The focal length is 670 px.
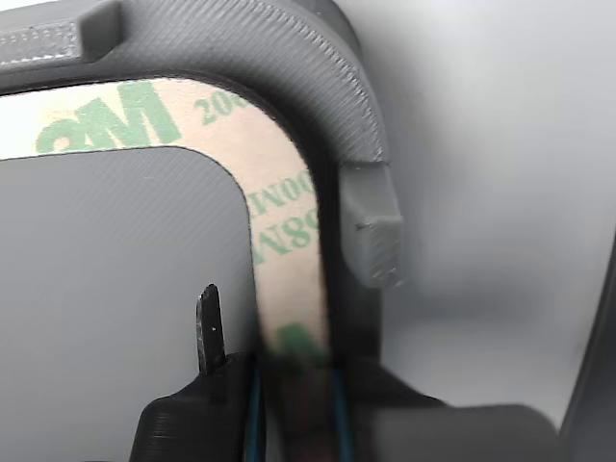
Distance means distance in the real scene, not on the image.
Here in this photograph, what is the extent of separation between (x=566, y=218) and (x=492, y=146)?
0.033 meters

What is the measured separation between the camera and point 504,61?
0.496 feet

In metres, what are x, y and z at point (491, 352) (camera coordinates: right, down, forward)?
(0.054, 0.033, 0.199)

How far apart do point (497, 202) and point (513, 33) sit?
46 millimetres

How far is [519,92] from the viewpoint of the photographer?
0.155 metres

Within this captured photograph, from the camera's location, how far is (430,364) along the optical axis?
0.659 feet

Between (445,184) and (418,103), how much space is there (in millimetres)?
23

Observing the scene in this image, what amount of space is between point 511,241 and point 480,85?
0.046 metres

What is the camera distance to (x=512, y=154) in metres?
0.163

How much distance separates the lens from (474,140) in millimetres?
161

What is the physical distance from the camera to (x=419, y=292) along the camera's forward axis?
0.606 ft

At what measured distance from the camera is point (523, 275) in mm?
183

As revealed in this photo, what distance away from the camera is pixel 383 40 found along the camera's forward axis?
0.146m

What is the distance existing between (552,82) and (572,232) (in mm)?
46

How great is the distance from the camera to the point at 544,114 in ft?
0.519

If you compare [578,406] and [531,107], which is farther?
[578,406]

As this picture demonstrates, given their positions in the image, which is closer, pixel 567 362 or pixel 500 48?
pixel 500 48

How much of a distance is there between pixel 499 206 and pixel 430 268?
2.6 cm

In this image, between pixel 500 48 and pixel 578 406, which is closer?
pixel 500 48

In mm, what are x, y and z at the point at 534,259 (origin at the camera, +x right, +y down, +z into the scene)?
(61, 4, 180)

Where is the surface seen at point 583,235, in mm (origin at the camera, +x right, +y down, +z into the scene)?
(76, -3, 177)
